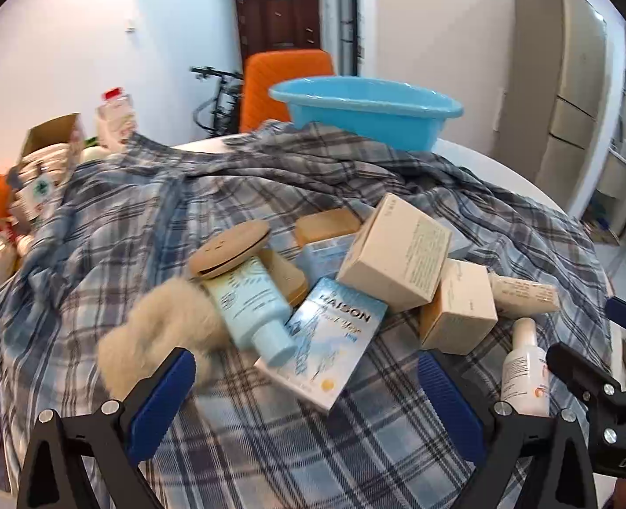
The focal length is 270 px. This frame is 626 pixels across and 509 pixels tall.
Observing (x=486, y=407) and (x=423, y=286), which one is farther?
(x=423, y=286)

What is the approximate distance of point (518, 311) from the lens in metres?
0.164

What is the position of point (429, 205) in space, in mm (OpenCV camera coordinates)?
(134, -58, 289)

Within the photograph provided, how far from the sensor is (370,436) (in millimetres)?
140

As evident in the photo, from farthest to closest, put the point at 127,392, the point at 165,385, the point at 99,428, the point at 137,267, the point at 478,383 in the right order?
the point at 137,267
the point at 478,383
the point at 127,392
the point at 165,385
the point at 99,428

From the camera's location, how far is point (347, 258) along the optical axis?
0.208 m

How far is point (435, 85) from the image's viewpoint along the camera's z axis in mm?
1297

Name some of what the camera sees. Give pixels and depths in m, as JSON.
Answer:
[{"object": "pale blue box", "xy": [327, 340], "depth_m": 0.169}]

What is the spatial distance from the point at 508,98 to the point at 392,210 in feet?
6.319

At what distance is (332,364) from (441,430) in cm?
9.0

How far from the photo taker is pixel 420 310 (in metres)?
0.203

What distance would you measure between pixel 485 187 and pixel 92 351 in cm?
50.2

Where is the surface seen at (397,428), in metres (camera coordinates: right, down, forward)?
(0.055, 0.110, 0.142)

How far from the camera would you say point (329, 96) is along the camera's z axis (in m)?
0.476

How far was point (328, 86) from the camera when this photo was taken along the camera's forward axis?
0.467 metres

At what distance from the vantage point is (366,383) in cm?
16.7

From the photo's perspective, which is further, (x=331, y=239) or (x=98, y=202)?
(x=98, y=202)

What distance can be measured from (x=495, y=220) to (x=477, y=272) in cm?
18.4
